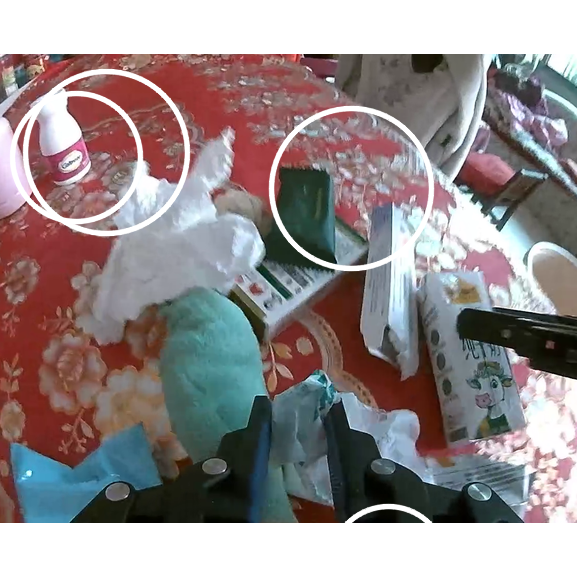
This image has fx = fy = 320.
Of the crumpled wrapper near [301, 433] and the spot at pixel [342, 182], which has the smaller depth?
Should be the crumpled wrapper near [301, 433].
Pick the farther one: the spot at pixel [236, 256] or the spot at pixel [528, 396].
The spot at pixel [528, 396], I'd say.
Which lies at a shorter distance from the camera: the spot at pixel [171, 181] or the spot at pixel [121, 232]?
Going with the spot at pixel [121, 232].
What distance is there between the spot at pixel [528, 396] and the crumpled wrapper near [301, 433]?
Roughly 22.0 cm in a straight line.
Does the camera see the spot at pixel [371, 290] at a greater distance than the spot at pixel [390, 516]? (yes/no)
yes
